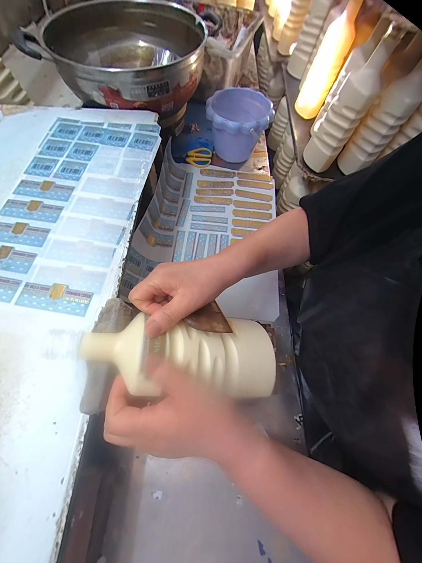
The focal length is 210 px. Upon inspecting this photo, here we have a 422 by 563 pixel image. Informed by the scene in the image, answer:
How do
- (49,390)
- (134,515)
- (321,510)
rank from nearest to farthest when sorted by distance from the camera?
1. (321,510)
2. (49,390)
3. (134,515)

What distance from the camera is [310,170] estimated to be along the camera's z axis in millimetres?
549

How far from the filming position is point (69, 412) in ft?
0.769

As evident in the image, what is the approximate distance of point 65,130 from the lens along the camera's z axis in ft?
1.344

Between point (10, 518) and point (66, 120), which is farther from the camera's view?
point (66, 120)

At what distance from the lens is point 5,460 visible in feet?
0.715

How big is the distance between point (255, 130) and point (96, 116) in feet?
1.082

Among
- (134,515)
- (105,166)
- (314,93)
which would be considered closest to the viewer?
(134,515)

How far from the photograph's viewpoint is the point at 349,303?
0.244 meters

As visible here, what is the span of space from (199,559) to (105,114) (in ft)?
2.419

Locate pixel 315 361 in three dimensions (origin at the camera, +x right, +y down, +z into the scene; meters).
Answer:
(0.139, 0.107, 0.285)

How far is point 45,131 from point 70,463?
1.759 ft

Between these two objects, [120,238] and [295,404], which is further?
[295,404]

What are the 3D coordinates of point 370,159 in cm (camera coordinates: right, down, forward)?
(37.3, -28.6, 50.3)

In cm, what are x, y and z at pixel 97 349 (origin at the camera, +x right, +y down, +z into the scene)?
(-11.9, 7.1, 22.5)

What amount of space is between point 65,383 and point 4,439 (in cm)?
7.4

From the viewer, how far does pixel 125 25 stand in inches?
20.82

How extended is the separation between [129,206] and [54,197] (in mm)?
123

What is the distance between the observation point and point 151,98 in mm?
426

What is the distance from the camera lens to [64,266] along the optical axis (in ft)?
0.987

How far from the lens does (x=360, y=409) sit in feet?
0.743

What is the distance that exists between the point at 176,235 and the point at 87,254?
0.208 m

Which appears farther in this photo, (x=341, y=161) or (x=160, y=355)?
(x=341, y=161)
